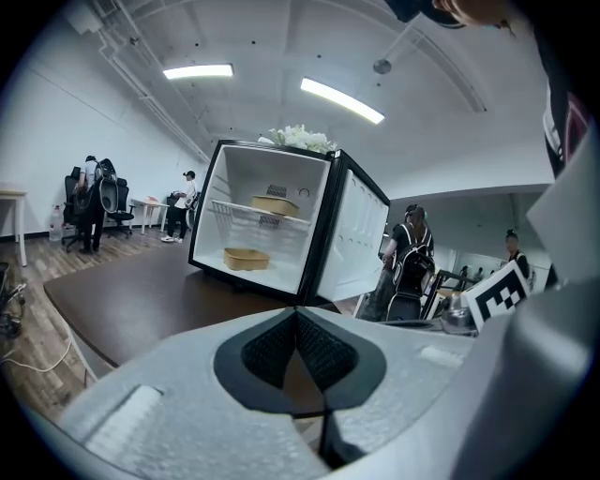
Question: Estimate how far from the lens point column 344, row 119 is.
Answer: 2562 mm

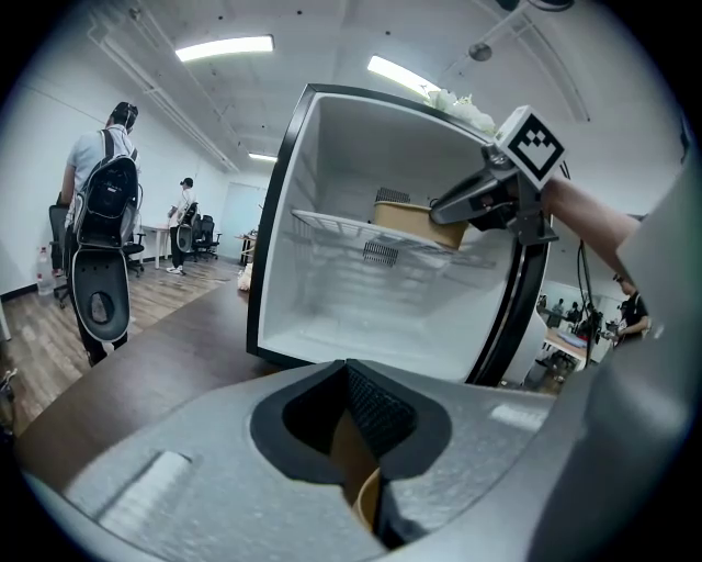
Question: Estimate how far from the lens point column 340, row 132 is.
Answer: 247 mm

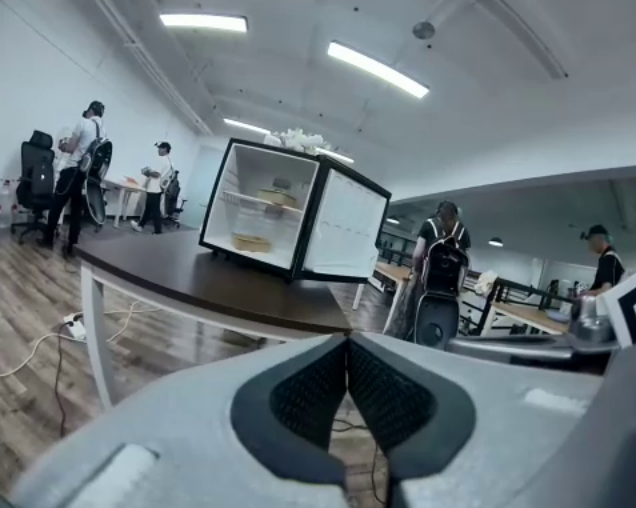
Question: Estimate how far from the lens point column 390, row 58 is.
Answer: 1864 mm

